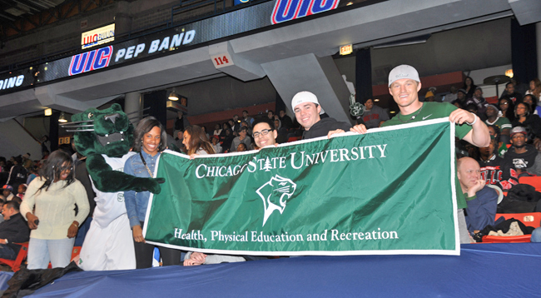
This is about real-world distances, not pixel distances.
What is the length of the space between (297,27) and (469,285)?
9.47 meters

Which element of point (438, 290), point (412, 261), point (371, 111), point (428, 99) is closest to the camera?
point (438, 290)

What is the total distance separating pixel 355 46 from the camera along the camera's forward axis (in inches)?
482

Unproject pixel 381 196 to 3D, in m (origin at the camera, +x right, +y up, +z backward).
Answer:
(0.72, -0.31, -2.81)

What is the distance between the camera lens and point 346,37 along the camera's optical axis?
1086 cm

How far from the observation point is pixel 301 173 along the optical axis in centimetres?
319

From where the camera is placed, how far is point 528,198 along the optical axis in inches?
207

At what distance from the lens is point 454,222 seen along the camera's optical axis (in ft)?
8.36

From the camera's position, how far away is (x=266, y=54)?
11.9 meters

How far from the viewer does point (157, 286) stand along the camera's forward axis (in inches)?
108

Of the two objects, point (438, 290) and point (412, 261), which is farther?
point (412, 261)

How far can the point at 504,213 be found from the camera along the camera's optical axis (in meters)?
5.00

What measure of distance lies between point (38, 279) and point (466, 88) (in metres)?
11.4

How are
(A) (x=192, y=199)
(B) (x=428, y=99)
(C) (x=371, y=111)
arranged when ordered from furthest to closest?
(B) (x=428, y=99) > (C) (x=371, y=111) > (A) (x=192, y=199)

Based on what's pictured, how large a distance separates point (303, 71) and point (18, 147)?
14.4 m

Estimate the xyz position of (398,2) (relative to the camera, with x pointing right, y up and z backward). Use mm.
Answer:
(2799, 3200, -9477)

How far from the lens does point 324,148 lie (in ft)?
10.4

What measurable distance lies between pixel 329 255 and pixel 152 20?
1827 cm

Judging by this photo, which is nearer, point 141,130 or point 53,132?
point 141,130

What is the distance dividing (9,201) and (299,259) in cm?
553

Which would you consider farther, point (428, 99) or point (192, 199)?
point (428, 99)

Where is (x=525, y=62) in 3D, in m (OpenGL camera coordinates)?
(6.72, 2.27, -11.40)

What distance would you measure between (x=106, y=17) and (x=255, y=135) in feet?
63.4
